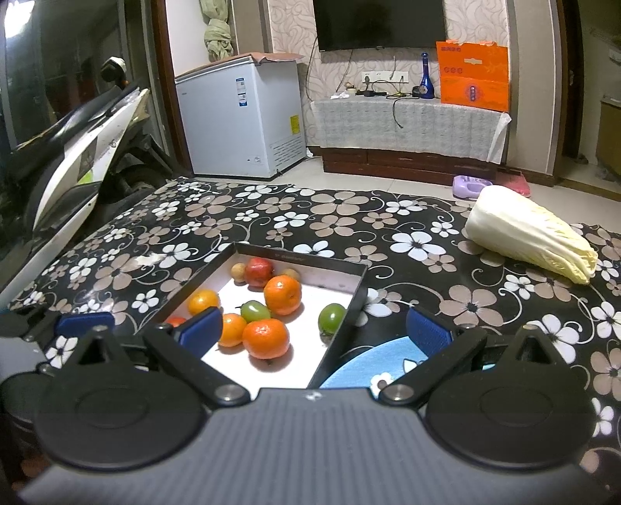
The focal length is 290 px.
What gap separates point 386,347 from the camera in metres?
0.21

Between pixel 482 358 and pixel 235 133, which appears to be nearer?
pixel 482 358

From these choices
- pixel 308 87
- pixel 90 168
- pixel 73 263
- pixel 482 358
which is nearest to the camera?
pixel 482 358

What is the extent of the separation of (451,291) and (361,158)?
1.61m

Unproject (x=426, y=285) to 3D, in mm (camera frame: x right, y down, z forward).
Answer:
(125, 53, 307)

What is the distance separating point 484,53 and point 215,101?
67.40 inches

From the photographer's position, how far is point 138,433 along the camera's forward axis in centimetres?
3.7

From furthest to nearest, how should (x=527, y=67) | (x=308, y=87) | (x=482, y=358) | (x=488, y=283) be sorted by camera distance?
1. (x=308, y=87)
2. (x=527, y=67)
3. (x=488, y=283)
4. (x=482, y=358)

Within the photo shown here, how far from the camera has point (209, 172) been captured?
214.0 cm

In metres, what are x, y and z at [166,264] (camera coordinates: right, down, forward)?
(-0.227, 0.039, 0.397)

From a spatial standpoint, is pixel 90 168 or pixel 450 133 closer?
pixel 90 168

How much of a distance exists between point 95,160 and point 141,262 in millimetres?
813

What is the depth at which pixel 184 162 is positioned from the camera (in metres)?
2.15

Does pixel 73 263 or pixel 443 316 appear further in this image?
pixel 73 263

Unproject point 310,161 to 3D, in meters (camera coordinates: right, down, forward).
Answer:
(-0.036, -0.610, 2.218)

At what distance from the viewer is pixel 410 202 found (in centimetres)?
48.5

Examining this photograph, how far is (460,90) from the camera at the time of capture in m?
1.29

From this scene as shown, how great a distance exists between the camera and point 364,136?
169.2 cm

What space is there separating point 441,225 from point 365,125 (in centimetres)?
140.7

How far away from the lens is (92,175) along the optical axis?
2.831ft

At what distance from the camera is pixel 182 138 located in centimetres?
205.1

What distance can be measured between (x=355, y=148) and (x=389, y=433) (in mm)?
1846

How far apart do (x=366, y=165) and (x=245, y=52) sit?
4.812 feet
